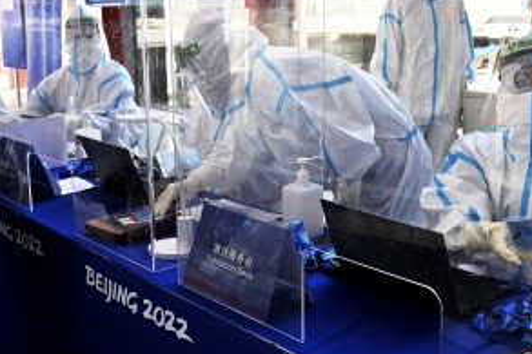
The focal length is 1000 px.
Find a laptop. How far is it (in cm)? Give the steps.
Position in the image: (407, 256)
Opposite edges: (322, 207), (492, 300)
Size in the image = sqrt((492 - 322)^2 + (300 - 207)^2) = 194 px
True size ≈ 39.0 cm
Depth = focal length * true size / size in the image = 1000 * 39.0 / 194 = 201.0 cm
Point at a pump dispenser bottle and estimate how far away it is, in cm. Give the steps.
Position in the image: (304, 202)
Opposite edges: (298, 158), (311, 236)
Size in the image = sqrt((311 - 298)^2 + (236 - 158)^2) = 79 px
True size ≈ 19.1 cm
Depth = focal length * true size / size in the image = 1000 * 19.1 / 79 = 241.8 cm
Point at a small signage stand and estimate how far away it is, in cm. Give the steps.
Position in the image: (247, 265)
Opposite edges: (202, 211), (304, 338)
Size in the image = sqrt((304 - 202)^2 + (338 - 211)^2) = 163 px
True size ≈ 34.3 cm
Depth = focal length * true size / size in the image = 1000 * 34.3 / 163 = 210.4 cm
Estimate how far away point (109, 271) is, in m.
2.429
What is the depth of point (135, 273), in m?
2.345
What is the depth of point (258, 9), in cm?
271.2
